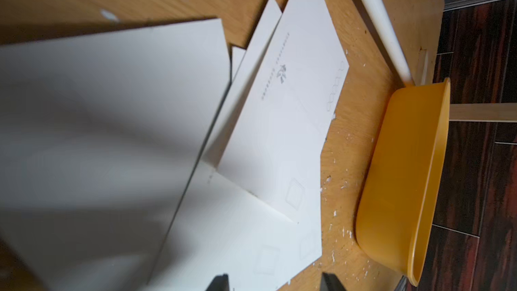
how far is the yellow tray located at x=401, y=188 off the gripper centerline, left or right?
Around 0.143 metres right.
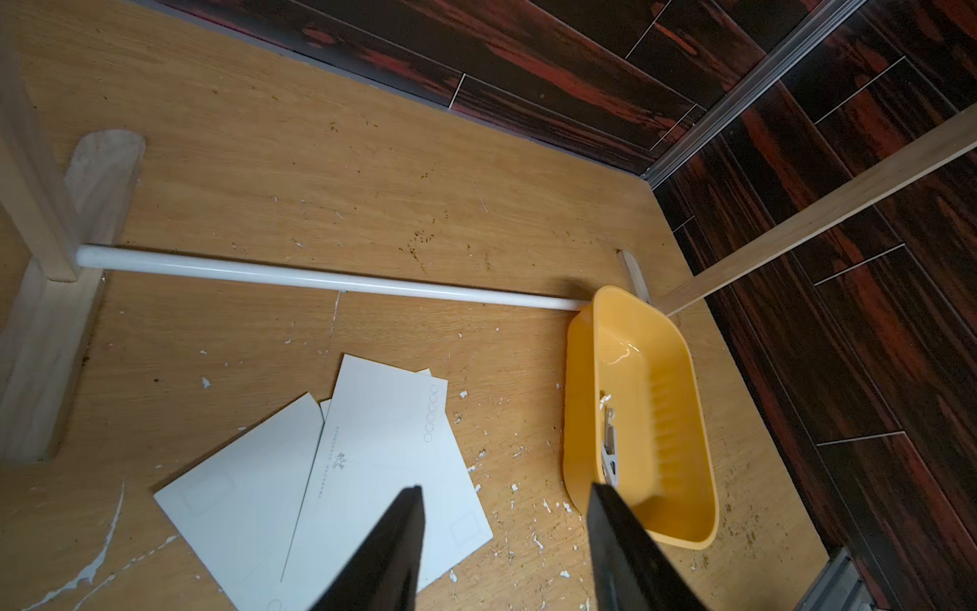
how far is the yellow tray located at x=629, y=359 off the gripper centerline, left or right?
Around 0.173 metres right.
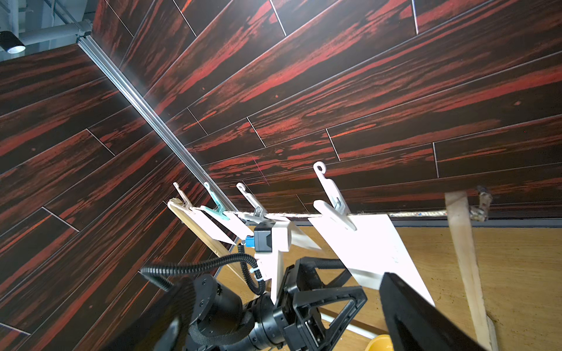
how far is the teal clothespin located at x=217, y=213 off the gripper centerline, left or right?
Around 0.128 metres left.
